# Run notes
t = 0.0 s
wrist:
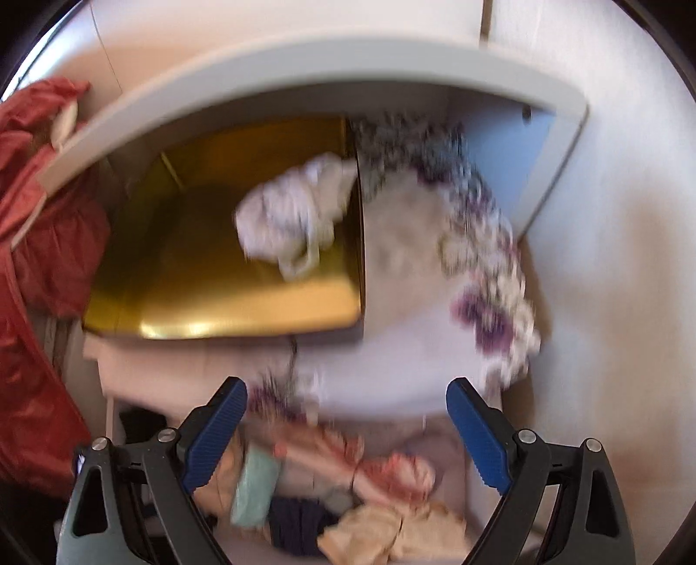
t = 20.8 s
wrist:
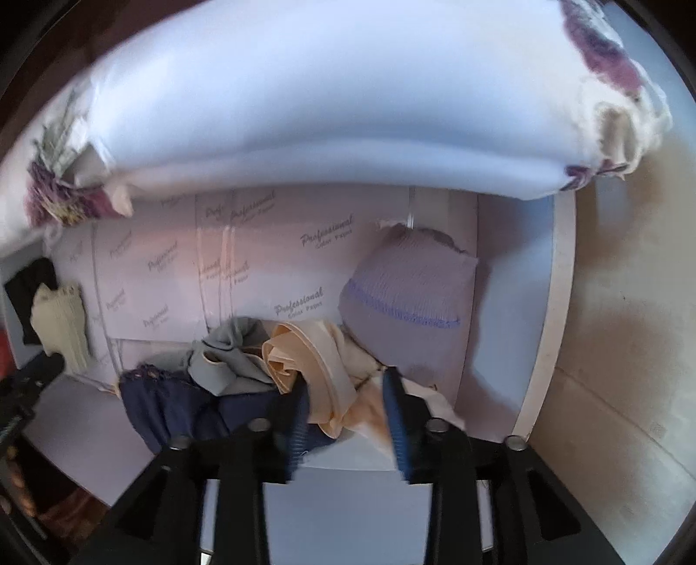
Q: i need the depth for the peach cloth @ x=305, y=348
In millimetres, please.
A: 143 millimeters
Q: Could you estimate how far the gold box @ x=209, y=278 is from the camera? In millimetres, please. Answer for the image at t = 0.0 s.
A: 245 millimeters
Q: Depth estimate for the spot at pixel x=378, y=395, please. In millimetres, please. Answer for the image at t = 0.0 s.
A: 191 millimeters
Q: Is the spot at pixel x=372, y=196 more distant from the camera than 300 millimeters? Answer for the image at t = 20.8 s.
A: nope
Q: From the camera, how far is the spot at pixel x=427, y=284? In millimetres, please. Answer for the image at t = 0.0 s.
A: 227 millimeters
